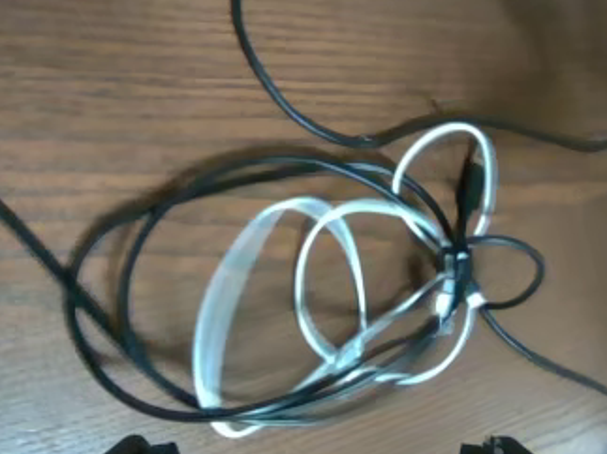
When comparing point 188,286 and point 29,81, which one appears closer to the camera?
point 29,81

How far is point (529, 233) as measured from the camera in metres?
0.41

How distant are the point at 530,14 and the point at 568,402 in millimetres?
276

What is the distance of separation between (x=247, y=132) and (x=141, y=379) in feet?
0.41

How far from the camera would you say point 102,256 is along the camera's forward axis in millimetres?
261

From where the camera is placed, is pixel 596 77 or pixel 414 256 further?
pixel 596 77

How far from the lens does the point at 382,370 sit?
0.34m

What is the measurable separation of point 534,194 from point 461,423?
163 mm

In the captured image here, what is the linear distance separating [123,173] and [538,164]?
285mm

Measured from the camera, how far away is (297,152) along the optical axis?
315mm

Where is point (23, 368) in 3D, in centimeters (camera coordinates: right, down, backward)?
(-11.2, 5.7, -24.3)

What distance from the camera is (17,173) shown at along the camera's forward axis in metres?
0.24

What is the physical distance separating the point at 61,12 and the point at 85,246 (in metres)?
0.10

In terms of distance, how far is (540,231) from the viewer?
0.42 m

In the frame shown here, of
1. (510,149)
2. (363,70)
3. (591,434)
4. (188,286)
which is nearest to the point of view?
(188,286)

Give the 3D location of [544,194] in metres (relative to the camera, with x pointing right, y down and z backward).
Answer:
(0.167, -0.023, -0.421)

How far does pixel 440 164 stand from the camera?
14.53 inches

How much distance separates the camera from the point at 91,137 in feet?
0.85

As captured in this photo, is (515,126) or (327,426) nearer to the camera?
(327,426)

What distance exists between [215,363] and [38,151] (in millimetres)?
121

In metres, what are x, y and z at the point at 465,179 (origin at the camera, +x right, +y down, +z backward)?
(0.100, -0.029, -0.379)

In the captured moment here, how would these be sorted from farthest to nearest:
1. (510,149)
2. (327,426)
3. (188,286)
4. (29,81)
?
(510,149)
(327,426)
(188,286)
(29,81)

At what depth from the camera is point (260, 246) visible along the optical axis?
0.30 m
